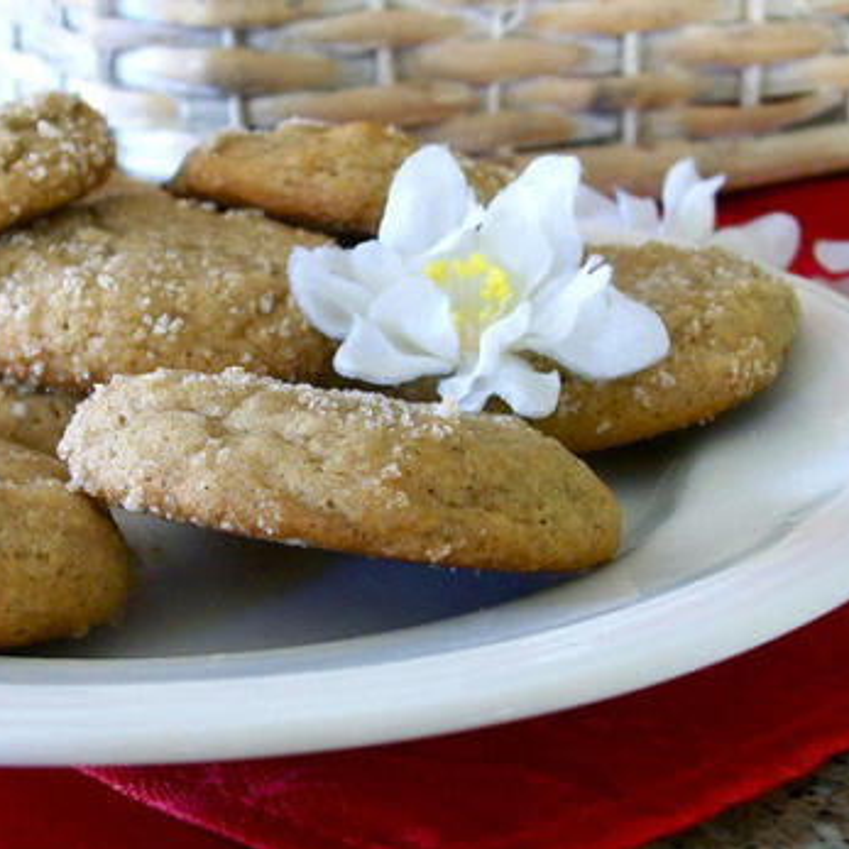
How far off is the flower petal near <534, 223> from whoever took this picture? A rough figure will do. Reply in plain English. From where the picture was taken, the flower petal near <534, 223> is about 33 cm away.
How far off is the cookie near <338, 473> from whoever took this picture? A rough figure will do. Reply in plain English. From where the picture was taken, the cookie near <338, 473> is about 27 cm away.
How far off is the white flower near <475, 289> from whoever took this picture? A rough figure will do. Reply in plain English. From where the picture was taken, the white flower near <475, 289> is about 33 cm away.
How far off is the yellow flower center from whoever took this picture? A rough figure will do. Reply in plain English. From where the picture was taken, the yellow flower center is about 33 cm away.
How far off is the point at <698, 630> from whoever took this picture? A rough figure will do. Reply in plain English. From where the picture was taken, the point at <698, 630> is about 26 cm away.
